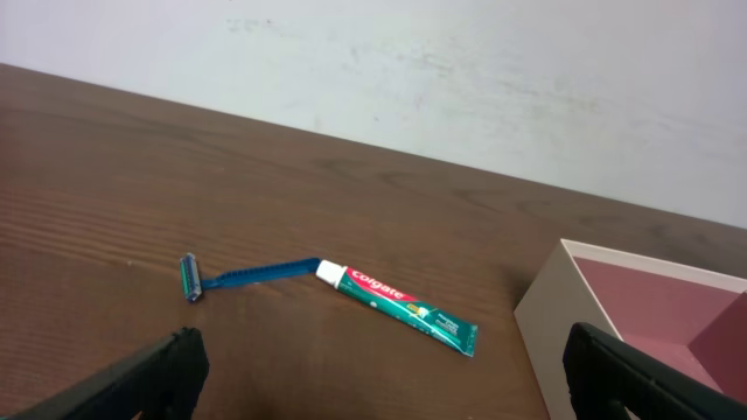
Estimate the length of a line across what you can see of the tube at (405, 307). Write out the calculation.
Physical span ≈ 14.4 cm
Edge pixels: (320, 265), (474, 341)
Span in pixels = √((474 − 320)² + (341 − 265)²) = 172 px
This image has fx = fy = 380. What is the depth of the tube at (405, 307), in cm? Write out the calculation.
Depth = focal length × physical span / span in pixels = 380 × 14.4 / 172 = 31.8 cm
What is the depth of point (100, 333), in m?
0.252
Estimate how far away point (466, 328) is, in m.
0.319
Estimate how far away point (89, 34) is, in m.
0.535
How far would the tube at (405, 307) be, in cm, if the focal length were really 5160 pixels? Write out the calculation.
Depth = focal length × physical span / span in pixels = 5160 × 14.4 / 172 = 432.0 cm
